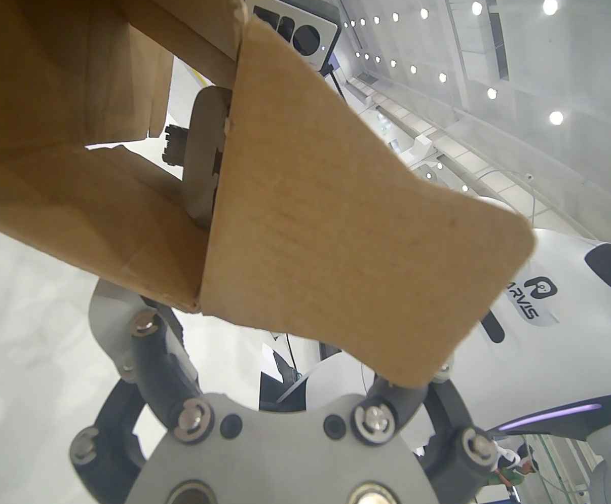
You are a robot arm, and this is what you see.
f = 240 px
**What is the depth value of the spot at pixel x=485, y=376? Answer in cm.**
34.6

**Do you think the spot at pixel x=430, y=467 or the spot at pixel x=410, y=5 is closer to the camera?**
spot at pixel x=430, y=467

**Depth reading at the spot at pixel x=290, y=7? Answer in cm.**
14.1

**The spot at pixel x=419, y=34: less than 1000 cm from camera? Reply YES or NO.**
YES

